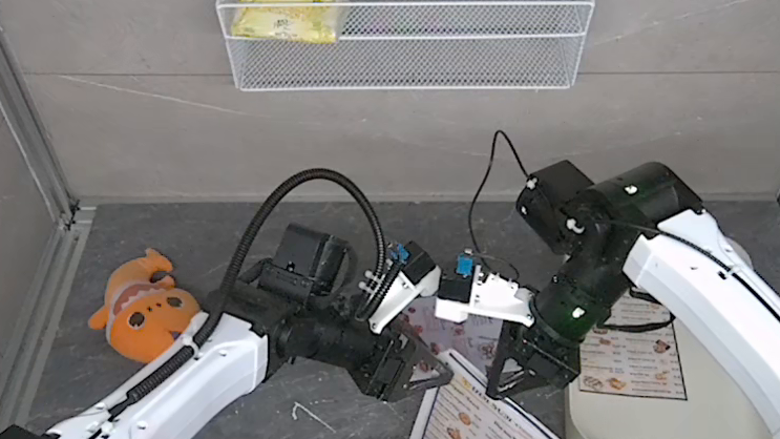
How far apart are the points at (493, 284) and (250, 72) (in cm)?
47.2
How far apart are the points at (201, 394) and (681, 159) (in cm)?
93.4
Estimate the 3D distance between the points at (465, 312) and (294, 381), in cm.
39.0
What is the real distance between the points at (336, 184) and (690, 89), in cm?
64.7
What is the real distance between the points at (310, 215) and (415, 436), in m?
0.462
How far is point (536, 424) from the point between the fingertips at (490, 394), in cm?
5.4
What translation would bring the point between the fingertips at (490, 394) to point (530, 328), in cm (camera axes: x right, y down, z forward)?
2.7, -7.2, -6.9
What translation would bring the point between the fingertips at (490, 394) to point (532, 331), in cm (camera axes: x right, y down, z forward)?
2.8, -6.9, -7.2
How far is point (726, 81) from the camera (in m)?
1.101
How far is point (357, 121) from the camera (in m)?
1.151
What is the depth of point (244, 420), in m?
0.992
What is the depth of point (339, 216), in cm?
120.9
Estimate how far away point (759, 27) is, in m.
1.029
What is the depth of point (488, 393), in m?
0.755
